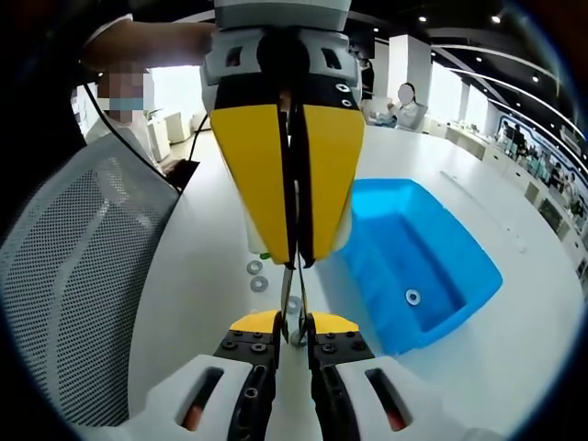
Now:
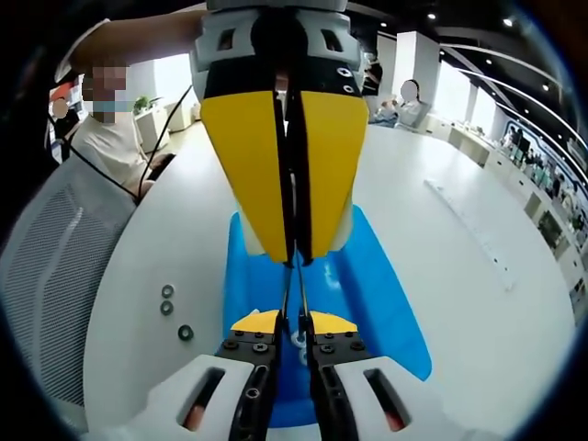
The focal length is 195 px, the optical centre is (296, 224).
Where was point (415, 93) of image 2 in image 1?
[412, 95]
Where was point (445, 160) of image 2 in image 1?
[450, 155]
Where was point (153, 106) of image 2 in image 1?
[153, 117]
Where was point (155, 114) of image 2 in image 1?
[156, 125]
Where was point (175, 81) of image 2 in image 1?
[174, 92]
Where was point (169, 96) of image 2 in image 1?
[168, 108]
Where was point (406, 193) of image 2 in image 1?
[430, 180]
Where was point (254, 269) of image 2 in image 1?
hidden
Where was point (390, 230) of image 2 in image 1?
hidden
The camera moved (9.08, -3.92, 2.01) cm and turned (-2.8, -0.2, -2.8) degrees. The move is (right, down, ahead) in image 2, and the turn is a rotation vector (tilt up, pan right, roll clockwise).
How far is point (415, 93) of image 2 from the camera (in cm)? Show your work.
In image 1: (412, 95)
Lens distortion: too large to triangulate
Depth ≈ 142.3 cm
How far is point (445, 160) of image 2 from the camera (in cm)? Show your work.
In image 1: (450, 155)
Lens distortion: too large to triangulate
Depth ≈ 49.8 cm
